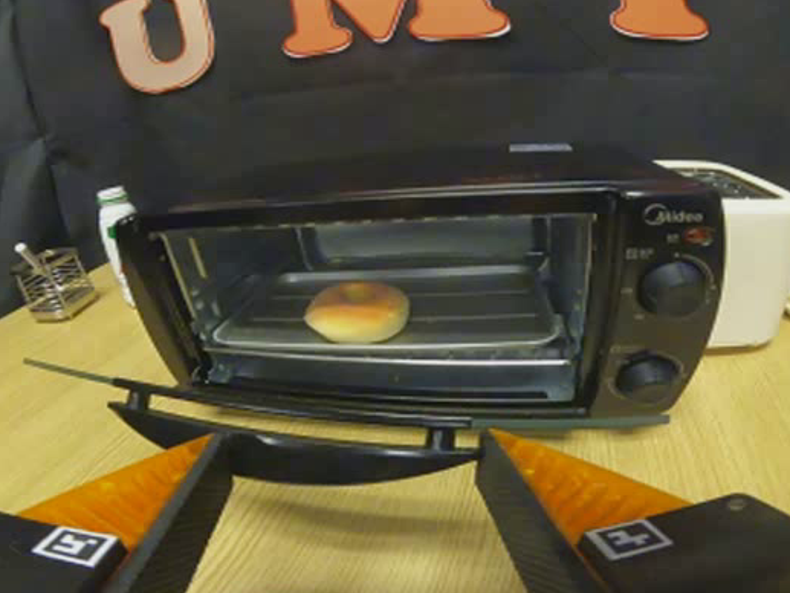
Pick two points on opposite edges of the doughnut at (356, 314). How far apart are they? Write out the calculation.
True size ≈ 7.0 cm
Edge pixels: (306, 312), (408, 312)
Apparent size = 408 − 306 = 102 px
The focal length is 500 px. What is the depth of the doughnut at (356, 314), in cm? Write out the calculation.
Depth = focal length × true size ÷ apparent size = 500 × 7.0 ÷ 102 = 34.3 cm
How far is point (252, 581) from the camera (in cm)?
20.9
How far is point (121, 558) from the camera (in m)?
0.076
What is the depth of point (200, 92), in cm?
82.3
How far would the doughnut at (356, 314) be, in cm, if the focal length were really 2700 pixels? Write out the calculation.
Depth = focal length × true size ÷ apparent size = 2700 × 7.0 ÷ 102 = 185.3 cm
